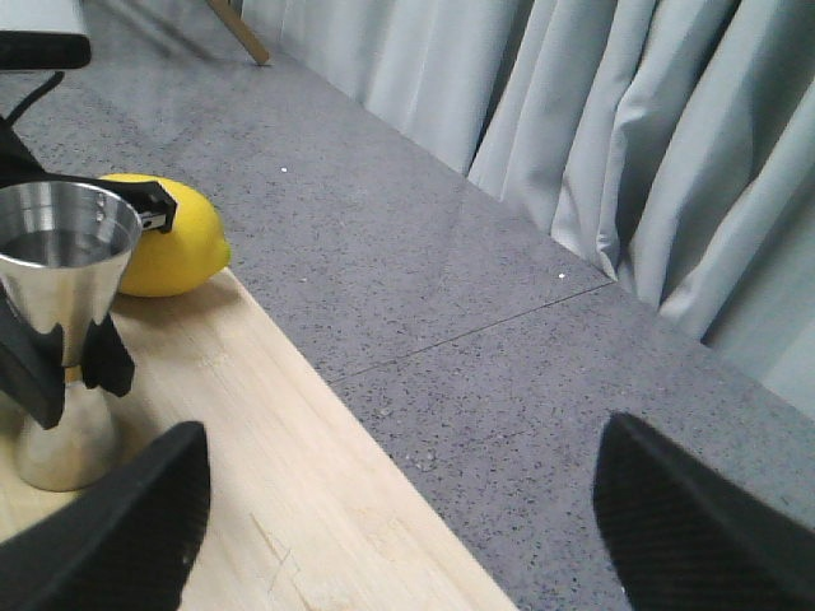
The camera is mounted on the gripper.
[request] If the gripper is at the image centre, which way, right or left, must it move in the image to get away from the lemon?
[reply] right
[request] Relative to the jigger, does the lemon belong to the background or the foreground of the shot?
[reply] the background
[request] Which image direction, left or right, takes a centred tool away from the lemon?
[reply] right
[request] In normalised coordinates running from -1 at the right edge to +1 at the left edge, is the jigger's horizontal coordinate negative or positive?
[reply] positive
